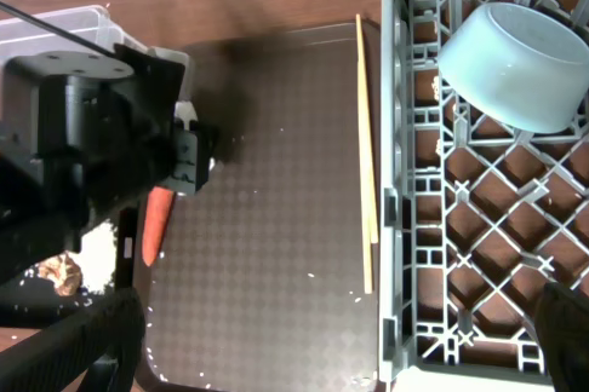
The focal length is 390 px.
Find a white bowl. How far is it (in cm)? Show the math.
Location: (516, 63)
Edges: (454, 33), (581, 98)
Apparent size = √((581 − 454)² + (98 − 33)²) = 143 px
Real size ≈ 10.2 cm
Depth = focal length × real size / apparent size = 390 × 10.2 / 143 = 27.8 cm
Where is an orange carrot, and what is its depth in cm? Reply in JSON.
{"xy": [153, 217], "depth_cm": 45.1}
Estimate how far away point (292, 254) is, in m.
0.413
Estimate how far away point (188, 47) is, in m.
0.497
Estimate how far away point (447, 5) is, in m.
0.397
